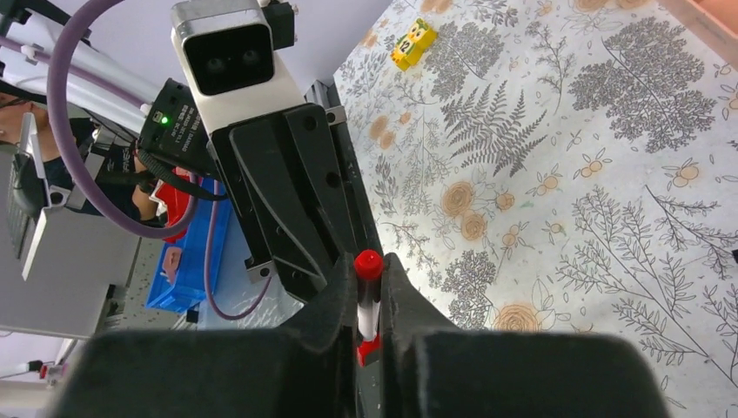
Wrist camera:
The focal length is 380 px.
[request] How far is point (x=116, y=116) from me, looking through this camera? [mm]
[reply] 331
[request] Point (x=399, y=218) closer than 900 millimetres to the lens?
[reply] Yep
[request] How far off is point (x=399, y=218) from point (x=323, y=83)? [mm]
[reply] 487
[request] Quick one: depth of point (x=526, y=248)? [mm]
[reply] 322
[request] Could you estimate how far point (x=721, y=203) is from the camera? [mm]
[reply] 236
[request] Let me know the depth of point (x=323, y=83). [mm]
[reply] 822
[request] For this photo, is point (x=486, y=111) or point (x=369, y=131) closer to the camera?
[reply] point (x=486, y=111)
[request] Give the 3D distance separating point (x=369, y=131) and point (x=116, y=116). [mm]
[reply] 338
